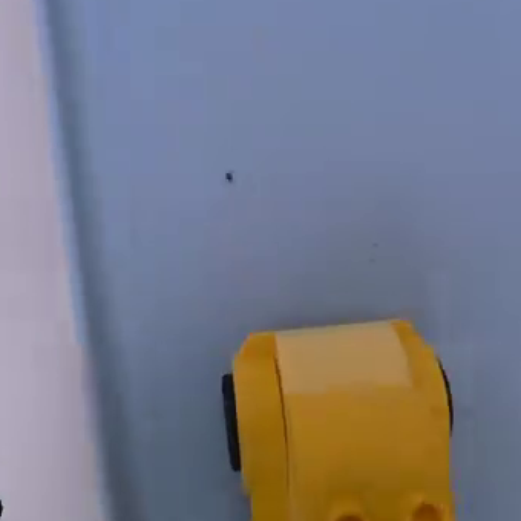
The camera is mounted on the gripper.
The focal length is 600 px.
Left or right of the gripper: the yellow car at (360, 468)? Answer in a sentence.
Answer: With respect to the fingers, the yellow car at (360, 468) is located on the right.
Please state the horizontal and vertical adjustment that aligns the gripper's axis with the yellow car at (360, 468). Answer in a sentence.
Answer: It's 16 mm to the right and 21 mm down in the gripper's frame.
